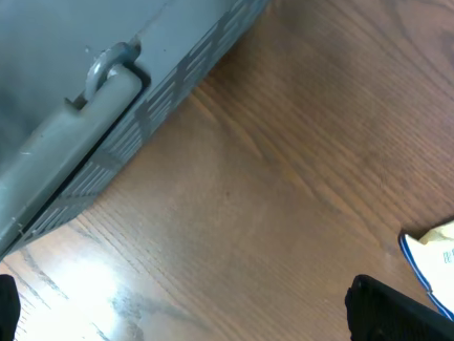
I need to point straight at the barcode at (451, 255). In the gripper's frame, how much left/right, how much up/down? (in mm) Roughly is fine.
right by 274 mm, down by 149 mm
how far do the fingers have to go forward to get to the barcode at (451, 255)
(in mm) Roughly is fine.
200 mm
